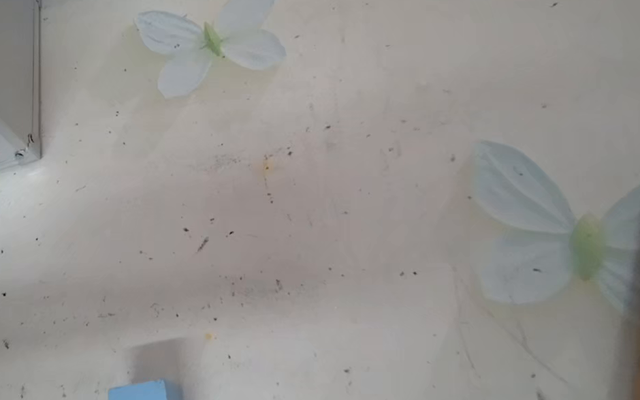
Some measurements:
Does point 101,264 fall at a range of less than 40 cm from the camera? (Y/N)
Y.
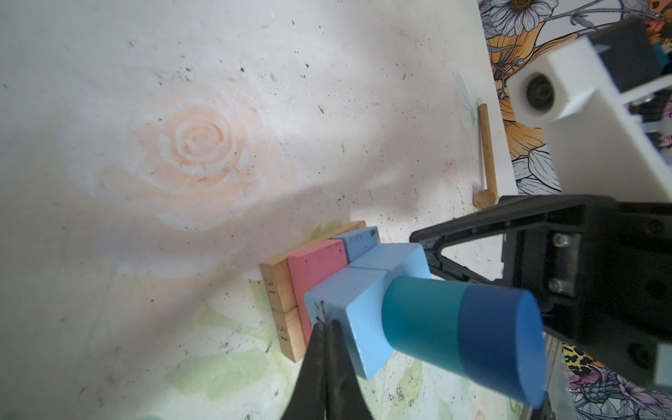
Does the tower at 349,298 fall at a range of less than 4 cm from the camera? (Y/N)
N.
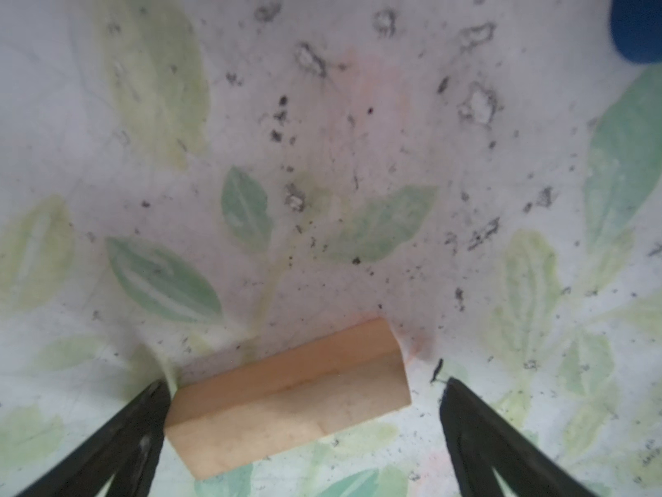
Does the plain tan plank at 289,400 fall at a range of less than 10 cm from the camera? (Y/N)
Y.
